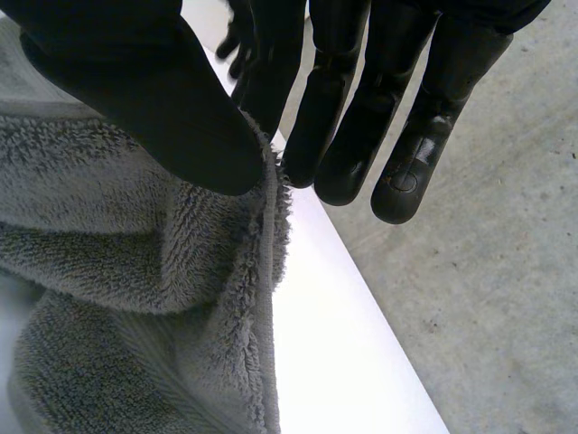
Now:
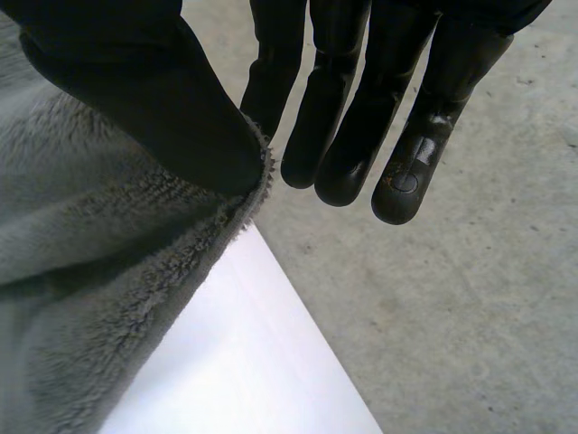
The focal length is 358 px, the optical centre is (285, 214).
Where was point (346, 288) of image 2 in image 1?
[484, 381]
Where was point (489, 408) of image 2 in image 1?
out of view
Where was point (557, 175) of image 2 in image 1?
out of view
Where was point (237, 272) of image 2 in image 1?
[362, 345]
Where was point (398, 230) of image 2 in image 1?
[556, 316]
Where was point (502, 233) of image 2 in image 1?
out of view
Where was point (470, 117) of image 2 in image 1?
out of view
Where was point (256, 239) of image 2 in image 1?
[375, 309]
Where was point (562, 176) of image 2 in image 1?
out of view
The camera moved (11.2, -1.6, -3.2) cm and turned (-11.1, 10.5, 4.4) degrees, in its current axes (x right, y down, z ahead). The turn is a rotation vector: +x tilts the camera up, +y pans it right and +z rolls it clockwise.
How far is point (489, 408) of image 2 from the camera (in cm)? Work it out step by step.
In image 1: out of view, so can't triangulate
Depth ≈ 64.4 cm
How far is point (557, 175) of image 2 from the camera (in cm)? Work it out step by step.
In image 1: out of view, so can't triangulate
Depth ≈ 58.3 cm
